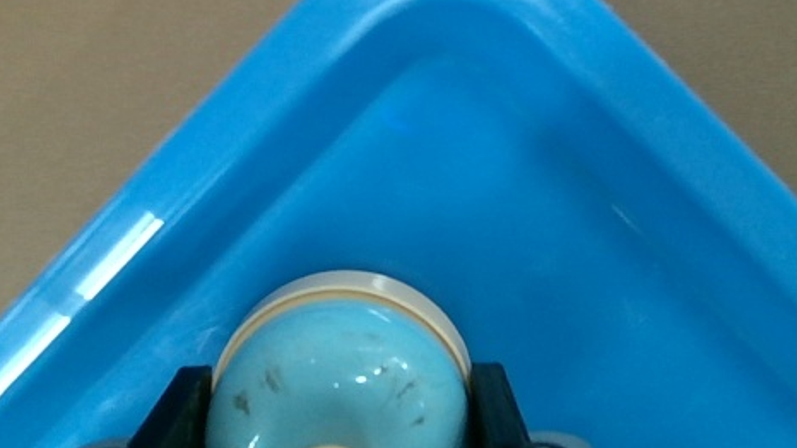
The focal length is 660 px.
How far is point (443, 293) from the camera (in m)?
0.166
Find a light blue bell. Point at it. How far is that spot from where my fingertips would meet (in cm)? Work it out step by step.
Where the fingertips would meet: pixel (339, 392), depth ≈ 16.4 cm
Light blue bell: pixel (341, 431), depth ≈ 12.6 cm
Forward = object depth - fingertip depth = 12.6 - 16.4 = -3.8 cm
Right of the fingertips ≈ 0.3 cm
Down from the fingertips ≈ -0.6 cm
Straight-line distance = √(forward² + right² + down²) = √((-3.8)² + 0.3² + (-0.6)²) = 3.9 cm
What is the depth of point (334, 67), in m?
0.131
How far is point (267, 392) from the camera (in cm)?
13.0
